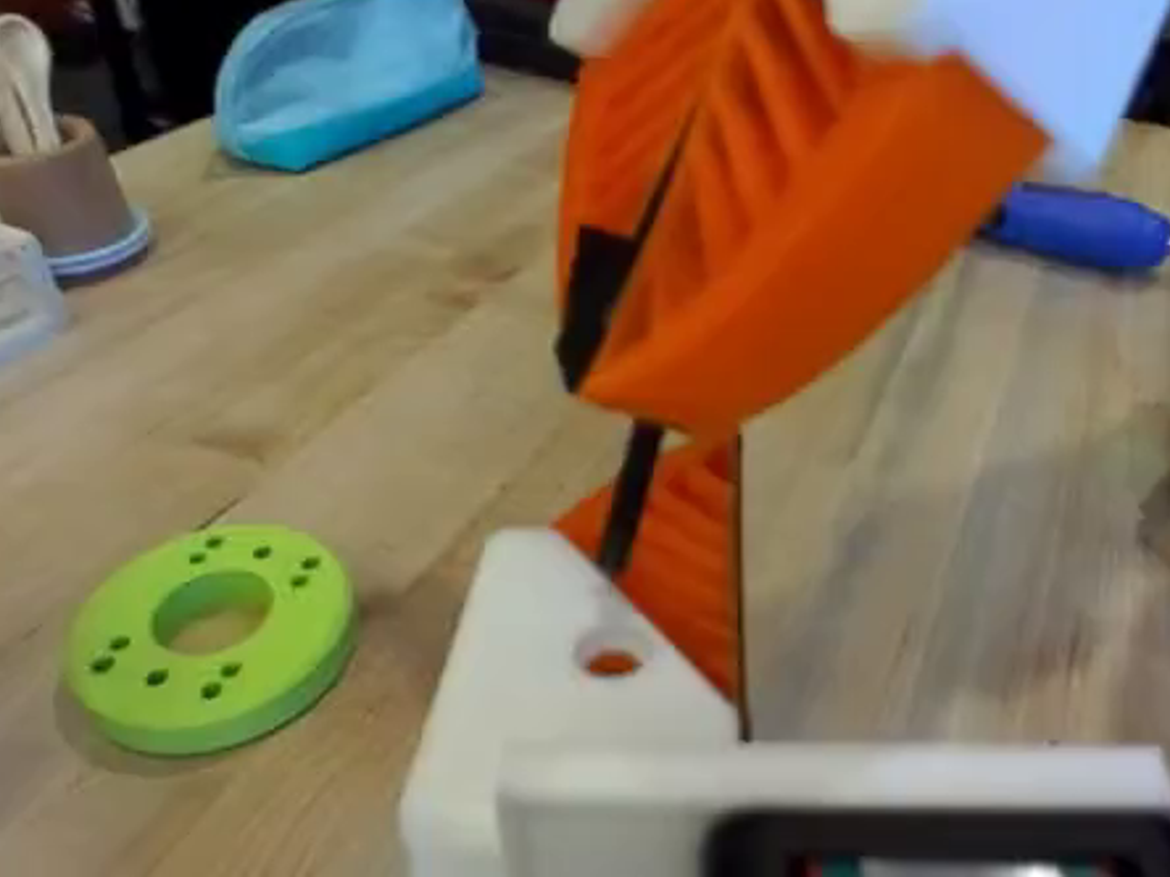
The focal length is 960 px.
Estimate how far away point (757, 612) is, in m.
0.371
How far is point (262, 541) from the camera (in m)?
0.353
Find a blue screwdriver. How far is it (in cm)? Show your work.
Position in the image: (1092, 230)
Opposite edges: (1088, 267), (1103, 192)
Span in pixels = sqrt((1103 - 1088)^2 + (267 - 192)^2) = 76 px
Physical span ≈ 4.7 cm
Distance = focal length * physical span / span in pixels = 960 * 4.7 / 76 = 59.4 cm
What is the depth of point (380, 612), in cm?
35.7
